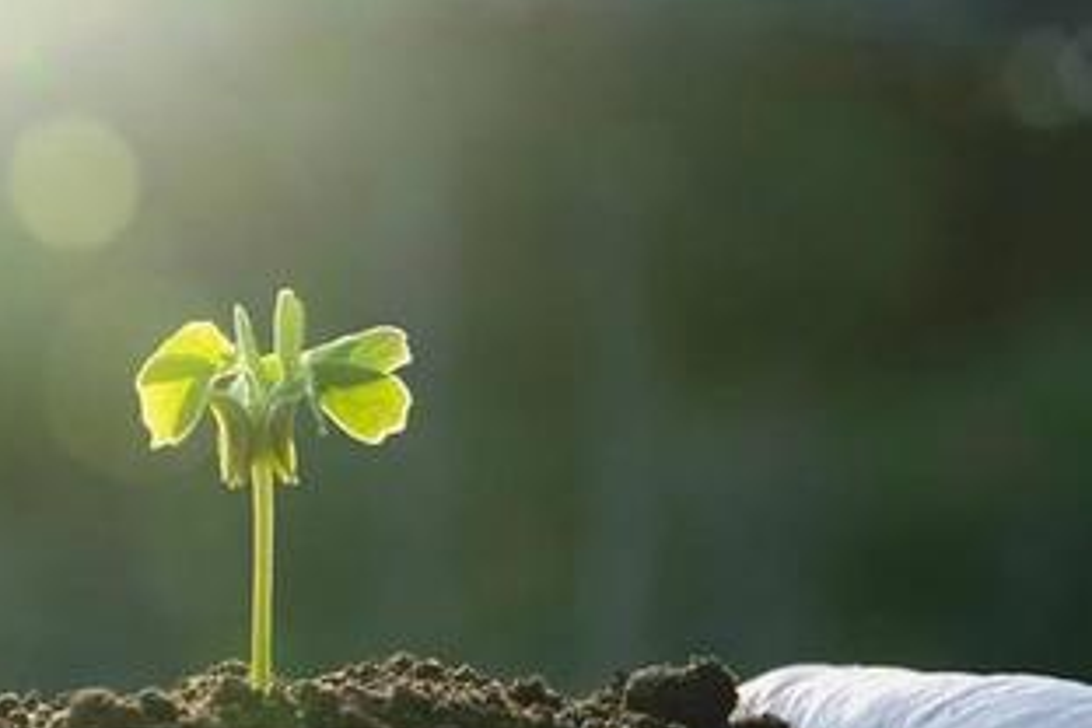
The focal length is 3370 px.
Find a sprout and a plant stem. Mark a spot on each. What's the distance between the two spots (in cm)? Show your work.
Sprout: at (271, 414), depth ≈ 29.2 cm
Plant stem: at (260, 575), depth ≈ 30.5 cm
Gap in the image plane ≈ 1.4 cm
Depth gap = 30.5 - 29.2 = 1.3 cm
Distance = √(gap in the image plane² + depth gap²) = √(1.4² + 1.3²) = 1.9 cm
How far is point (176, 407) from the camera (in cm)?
29.6
